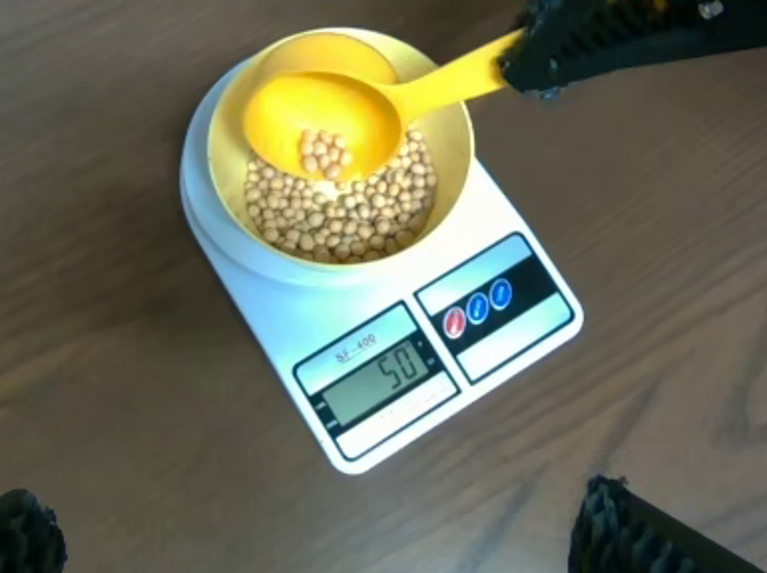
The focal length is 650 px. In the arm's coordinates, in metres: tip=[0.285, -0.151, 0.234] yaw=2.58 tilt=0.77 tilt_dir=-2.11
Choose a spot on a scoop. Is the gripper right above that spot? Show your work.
Scoop: at (333, 98)
Where the gripper would land: (320, 518)
Gap right in the image ≈ 0.005 m
Gap up in the image ≈ 0.158 m
Image right, in the arm's axes = (cos(yaw), sin(yaw)) = (cos(2.58), sin(2.58)) = (-0.846, 0.533)
Image up, in the arm's axes = (-sin(yaw), cos(yaw)) = (-0.533, -0.846)
Move = gap right · image right + gap up · image up = 0.005 · (-0.846, 0.533) + 0.158 · (-0.533, -0.846) = (-0.088, -0.131) m
Goal = tip + move = (0.285, -0.151) + (-0.088, -0.131) = (0.197, -0.282) m
Length of the move = √((-0.088)² + (-0.131)²) = 0.158 m
Lined up (within 0.02 m)? 0.158 ≥ 0.02, so no
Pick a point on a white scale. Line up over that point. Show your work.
White scale: at (395, 345)
Where the gripper would land: (320, 518)
Gap right in the image ≈ 0.037 m
Gap up in the image ≈ 0.084 m
Image right, in the arm's axes = (cos(yaw), sin(yaw)) = (cos(2.58), sin(2.58)) = (-0.846, 0.533)
Image up, in the arm's axes = (-sin(yaw), cos(yaw)) = (-0.533, -0.846)
Move = gap right · image right + gap up · image up = 0.037 · (-0.846, 0.533) + 0.084 · (-0.533, -0.846) = (-0.076, -0.051) m
Goal = tip + move = (0.285, -0.151) + (-0.076, -0.051) = (0.209, -0.202) m
Length of the move = √((-0.076)² + (-0.051)²) = 0.092 m
Lined up to begin with (within 0.02 m)? 0.092 ≥ 0.02, so no
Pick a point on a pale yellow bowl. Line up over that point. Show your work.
Pale yellow bowl: at (443, 126)
Where the gripper would land: (320, 518)
Gap right in the image ≈ 0.057 m
Gap up in the image ≈ 0.178 m
Image right, in the arm's axes = (cos(yaw), sin(yaw)) = (cos(2.58), sin(2.58)) = (-0.846, 0.533)
Image up, in the arm's axes = (-sin(yaw), cos(yaw)) = (-0.533, -0.846)
Move = gap right · image right + gap up · image up = 0.057 · (-0.846, 0.533) + 0.178 · (-0.533, -0.846) = (-0.143, -0.120) m
Goal = tip + move = (0.285, -0.151) + (-0.143, -0.120) = (0.142, -0.271) m
Length of the move = √((-0.143)² + (-0.120)²) = 0.187 m
Lined up to begin with (within 0.02 m)? 0.187 ≥ 0.02, so no
